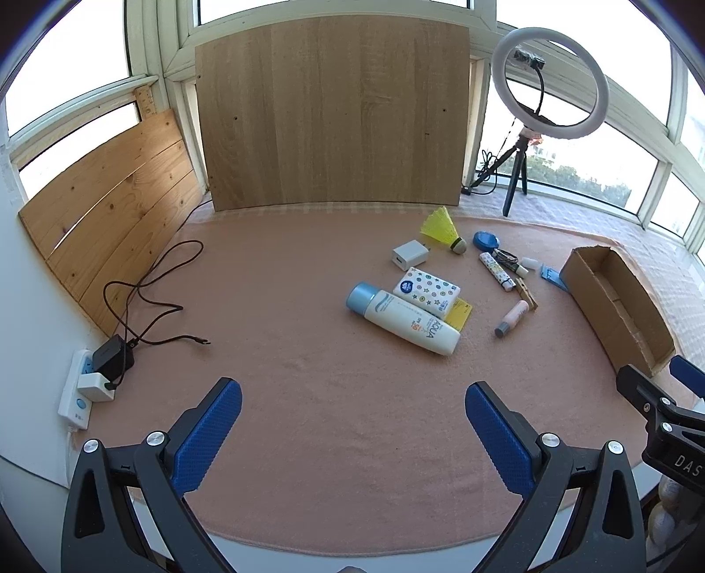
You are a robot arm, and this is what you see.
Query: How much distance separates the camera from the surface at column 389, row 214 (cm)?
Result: Depth: 50.9 cm.
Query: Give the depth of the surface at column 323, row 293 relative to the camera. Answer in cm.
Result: That's 37.8 cm.
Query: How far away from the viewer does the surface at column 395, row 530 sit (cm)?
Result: About 18.4 cm.
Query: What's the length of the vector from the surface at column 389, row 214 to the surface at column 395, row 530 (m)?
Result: 0.503 m
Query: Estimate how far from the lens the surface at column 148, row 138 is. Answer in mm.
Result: Somewhere near 366 mm.
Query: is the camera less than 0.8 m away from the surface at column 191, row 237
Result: yes
